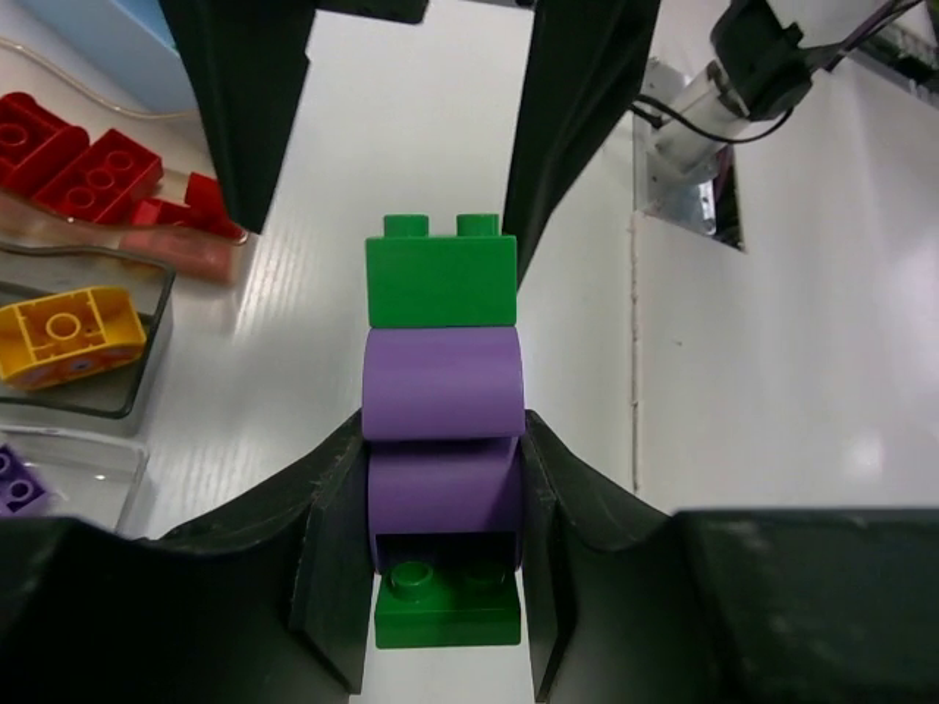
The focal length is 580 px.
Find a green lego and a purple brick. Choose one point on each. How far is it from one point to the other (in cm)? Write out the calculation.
Green lego: pixel (429, 282), depth ≈ 12.2 cm
Purple brick: pixel (442, 382), depth ≈ 11.5 cm
Difference in the image plane ≈ 2.1 cm
Depth difference = 12.2 − 11.5 = 0.7 cm
Straight-line distance = √(difference in the image plane² + depth difference²) = √(2.1² + 0.7²) = 2.2 cm
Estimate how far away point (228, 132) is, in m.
0.16
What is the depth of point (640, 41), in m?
0.15
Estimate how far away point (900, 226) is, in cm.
70.3
